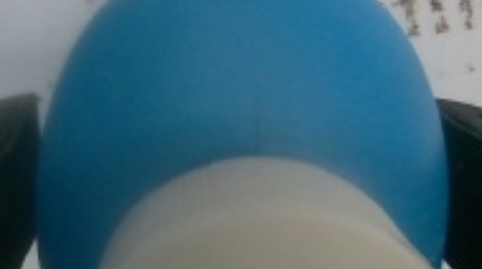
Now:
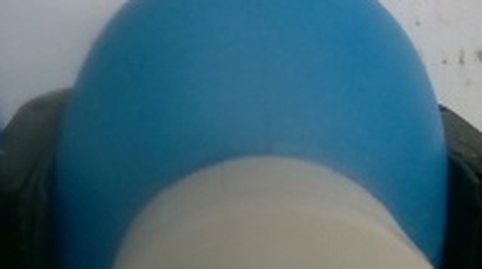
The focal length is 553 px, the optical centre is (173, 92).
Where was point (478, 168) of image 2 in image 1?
on the gripper
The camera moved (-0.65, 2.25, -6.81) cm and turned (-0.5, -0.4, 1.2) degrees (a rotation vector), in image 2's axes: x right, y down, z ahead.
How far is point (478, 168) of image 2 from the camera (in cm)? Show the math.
Same point in image 1: it moves with the camera, so can't triangulate
Estimated depth ≈ 8.0 cm
